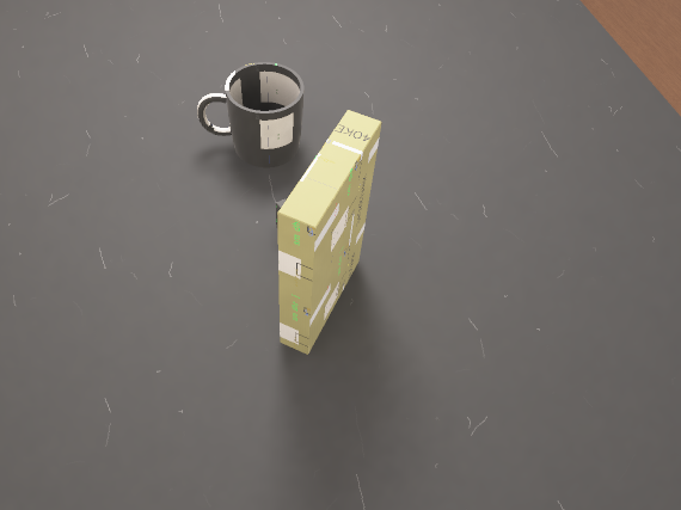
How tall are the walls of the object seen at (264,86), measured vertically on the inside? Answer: 87 mm
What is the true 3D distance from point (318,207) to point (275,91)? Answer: 355 mm
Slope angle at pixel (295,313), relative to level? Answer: 90 deg
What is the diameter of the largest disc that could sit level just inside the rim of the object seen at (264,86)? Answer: 83 mm
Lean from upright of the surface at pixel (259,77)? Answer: 1 deg
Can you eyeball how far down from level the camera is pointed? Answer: 54 deg
